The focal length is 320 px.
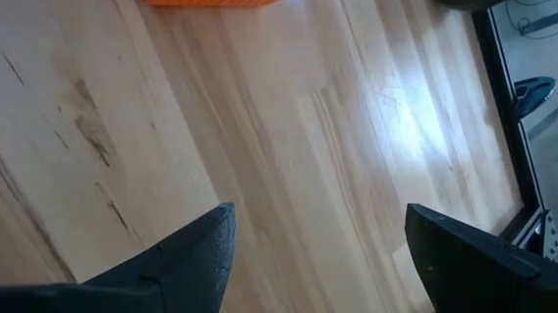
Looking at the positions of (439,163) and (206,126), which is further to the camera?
(439,163)

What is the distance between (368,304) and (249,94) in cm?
20.6

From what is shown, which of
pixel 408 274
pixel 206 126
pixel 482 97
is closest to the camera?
pixel 206 126

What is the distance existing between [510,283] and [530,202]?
0.485 metres

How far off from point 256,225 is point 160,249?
0.157 metres

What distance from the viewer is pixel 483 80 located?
0.410 metres

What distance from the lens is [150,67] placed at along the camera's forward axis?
0.200 meters

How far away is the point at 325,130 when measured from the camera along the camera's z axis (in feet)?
0.870

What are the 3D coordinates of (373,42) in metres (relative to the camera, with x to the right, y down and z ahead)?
(0.092, -0.111, 0.305)

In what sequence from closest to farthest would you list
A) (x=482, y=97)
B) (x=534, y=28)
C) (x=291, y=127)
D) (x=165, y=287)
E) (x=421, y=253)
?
(x=165, y=287) < (x=421, y=253) < (x=291, y=127) < (x=482, y=97) < (x=534, y=28)

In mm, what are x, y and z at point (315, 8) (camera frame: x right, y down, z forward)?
(32, -127, 272)

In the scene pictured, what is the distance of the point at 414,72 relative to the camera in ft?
1.094

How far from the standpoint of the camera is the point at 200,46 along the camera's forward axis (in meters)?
0.218

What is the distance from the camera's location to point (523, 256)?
0.214ft

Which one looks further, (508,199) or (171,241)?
(508,199)

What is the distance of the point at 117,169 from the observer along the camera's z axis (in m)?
0.186

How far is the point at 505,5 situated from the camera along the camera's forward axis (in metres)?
2.419

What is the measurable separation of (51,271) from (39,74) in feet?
0.339

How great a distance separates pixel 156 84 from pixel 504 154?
0.447m

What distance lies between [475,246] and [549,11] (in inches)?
141.56

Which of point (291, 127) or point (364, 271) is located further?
point (364, 271)

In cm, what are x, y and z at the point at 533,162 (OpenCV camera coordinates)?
(35.3, 0.8, 42.0)

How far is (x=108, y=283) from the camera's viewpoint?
59 mm
